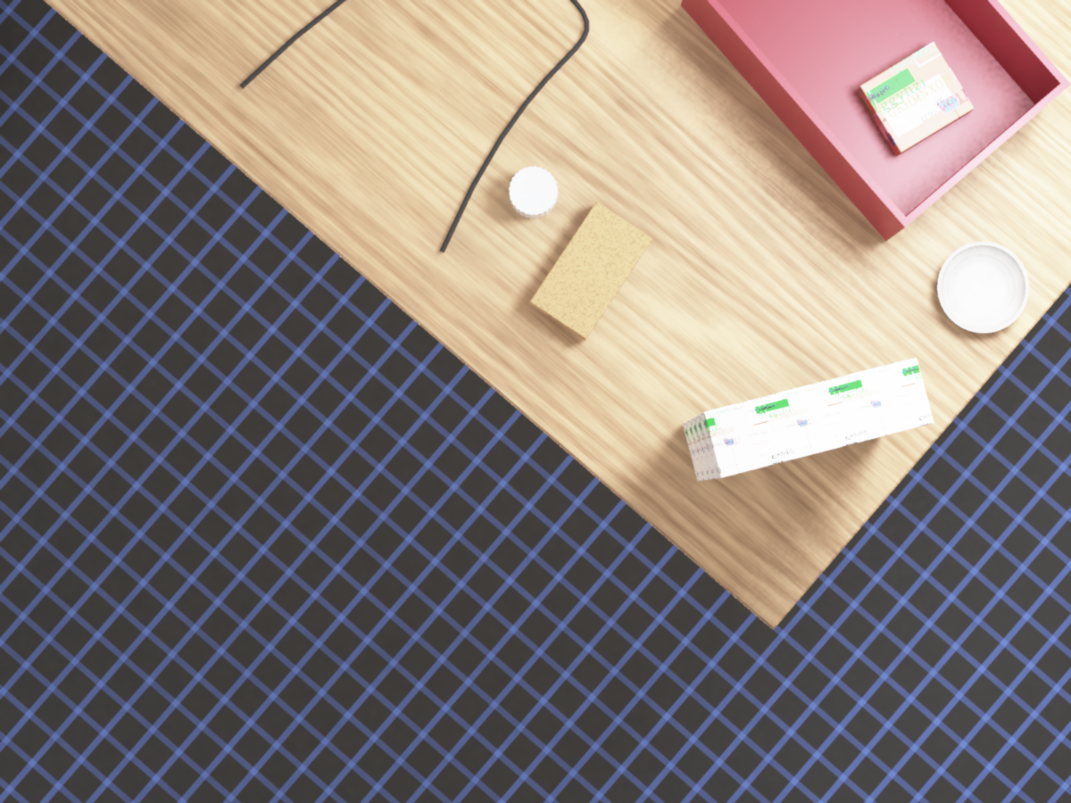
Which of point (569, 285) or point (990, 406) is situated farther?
point (990, 406)

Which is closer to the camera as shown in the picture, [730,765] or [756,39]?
[756,39]

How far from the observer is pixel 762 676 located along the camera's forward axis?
3.18 meters

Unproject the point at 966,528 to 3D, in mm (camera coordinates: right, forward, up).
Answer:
(562, 3185, -166)

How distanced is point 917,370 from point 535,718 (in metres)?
1.27

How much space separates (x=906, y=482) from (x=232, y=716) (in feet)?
3.05

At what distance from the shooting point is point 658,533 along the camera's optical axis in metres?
3.19

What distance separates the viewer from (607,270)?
7.552 feet

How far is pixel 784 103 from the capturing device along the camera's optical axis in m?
2.26

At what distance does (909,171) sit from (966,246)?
3.59 inches

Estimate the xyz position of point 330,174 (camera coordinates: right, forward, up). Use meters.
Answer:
(-0.196, 2.333, 0.217)

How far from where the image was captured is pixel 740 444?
2.03m

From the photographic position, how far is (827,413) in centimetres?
202.7

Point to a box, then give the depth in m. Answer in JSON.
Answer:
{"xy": [591, 270], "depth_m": 2.302}

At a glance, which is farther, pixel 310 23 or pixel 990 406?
pixel 990 406

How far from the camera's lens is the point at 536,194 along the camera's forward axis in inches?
90.54

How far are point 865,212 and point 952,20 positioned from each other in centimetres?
20.6

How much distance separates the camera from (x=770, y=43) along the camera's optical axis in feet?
7.66
